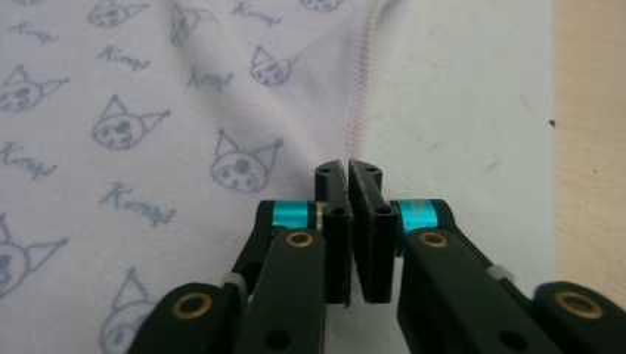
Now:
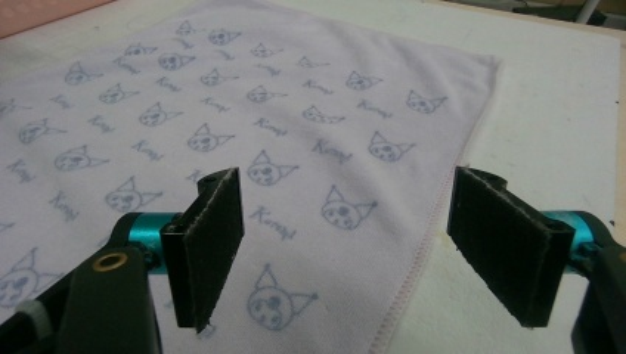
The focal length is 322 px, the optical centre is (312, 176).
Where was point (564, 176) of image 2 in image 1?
[497, 72]
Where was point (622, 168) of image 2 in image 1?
[559, 53]
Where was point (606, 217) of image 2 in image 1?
[544, 117]
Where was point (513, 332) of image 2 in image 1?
hidden
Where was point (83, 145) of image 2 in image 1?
out of view
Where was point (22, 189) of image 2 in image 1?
out of view
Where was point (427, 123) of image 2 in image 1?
[328, 24]
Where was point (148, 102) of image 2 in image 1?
out of view
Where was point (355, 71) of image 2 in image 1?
out of view
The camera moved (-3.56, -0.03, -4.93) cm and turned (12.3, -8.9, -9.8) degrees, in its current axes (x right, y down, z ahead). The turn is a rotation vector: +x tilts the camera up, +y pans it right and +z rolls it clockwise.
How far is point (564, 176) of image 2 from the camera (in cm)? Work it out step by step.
In image 1: (497, 72)
Lens distortion: small
Corrected for the turn = (497, 72) rotated by (-12.3, 8.9, 9.8) degrees = (573, 176)
Parallax in x = 573 - 564 = 9 px, too small to triangulate
Depth by eye: about 18.9 cm
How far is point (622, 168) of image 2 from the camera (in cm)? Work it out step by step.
In image 1: (559, 53)
Lens distortion: small
Corrected for the turn = (559, 53) rotated by (-12.3, 8.9, 9.8) degrees = (649, 166)
Parallax in x = 649 - 622 = 27 px
Pixels from centre = 649 - 312 = 337 px
Depth = (focal length * move right - pixels from centre * move ahead) / parallax = (322 * (-3.56) - 337 * (-4.93)) / 27 = (-1146.32 - (-1661.41)) / 27 = 515.09 / 27 = 19.1 cm
